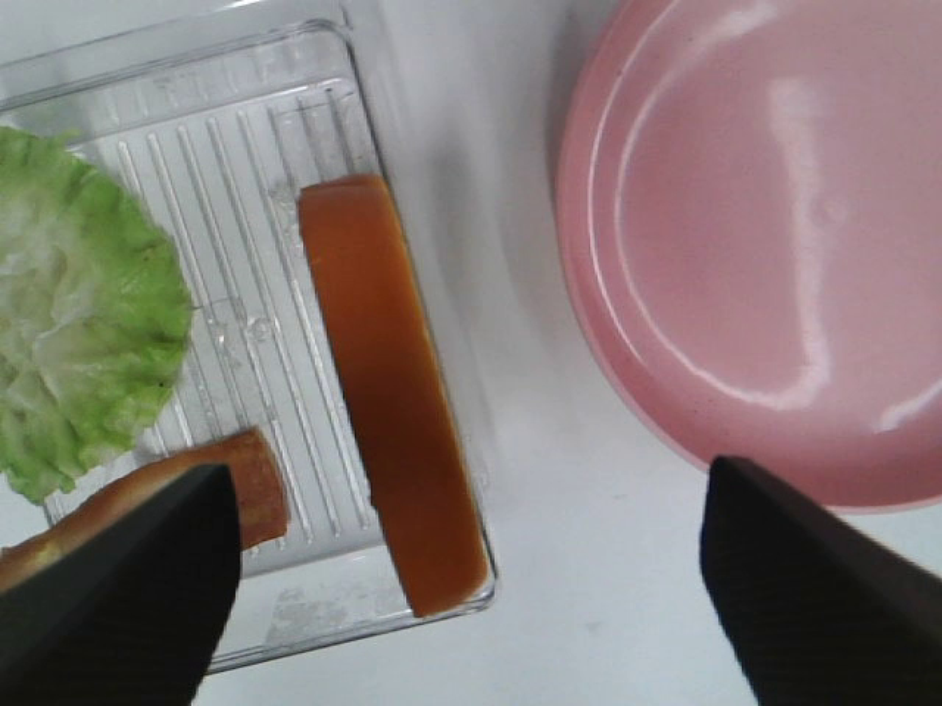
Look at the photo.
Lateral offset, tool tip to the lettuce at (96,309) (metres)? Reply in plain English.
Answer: The horizontal offset in the image from the tool tip to the lettuce at (96,309) is 0.126 metres left.
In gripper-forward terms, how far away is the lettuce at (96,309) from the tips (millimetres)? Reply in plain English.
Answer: Moving straight along its axis, the tool tip reaches the level of the lettuce at (96,309) after 138 millimetres.
